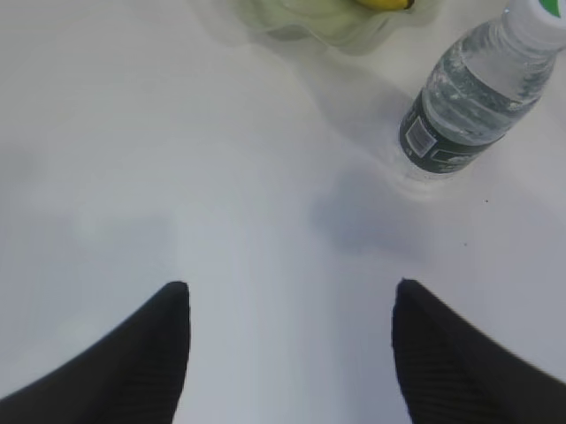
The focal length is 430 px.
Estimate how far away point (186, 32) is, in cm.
38.4
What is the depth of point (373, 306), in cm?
32.3
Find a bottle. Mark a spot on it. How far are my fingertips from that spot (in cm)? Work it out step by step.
Where the fingertips would meet: pixel (291, 311), depth: about 12.0 cm
Bottle: pixel (470, 97), depth: about 24.3 cm
Ahead = object depth - fingertip depth = 24.3 - 12.0 = 12.3 cm
Right of the fingertips: about 10.1 cm
Down from the fingertips: about -8.7 cm
Distance = sqrt(ahead^2 + right^2 + down^2) = sqrt(12.3^2 + 10.1^2 + (-8.7)^2) = 18.1 cm
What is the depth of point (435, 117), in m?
0.27
